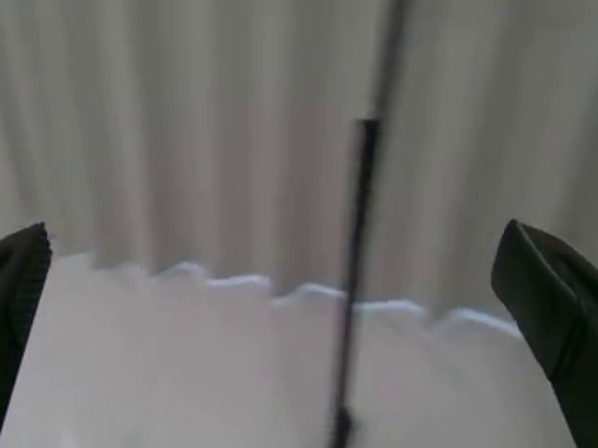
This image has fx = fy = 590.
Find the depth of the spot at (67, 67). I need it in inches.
Estimated at 55.4 in.
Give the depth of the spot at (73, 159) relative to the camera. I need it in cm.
Looks like 153.0 cm.
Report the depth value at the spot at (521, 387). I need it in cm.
That's 137.8 cm.
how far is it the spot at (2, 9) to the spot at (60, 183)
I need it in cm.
That's roughly 46.1 cm.
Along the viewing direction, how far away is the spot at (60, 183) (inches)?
About 61.9 in.
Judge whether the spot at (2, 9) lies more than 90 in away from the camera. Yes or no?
no
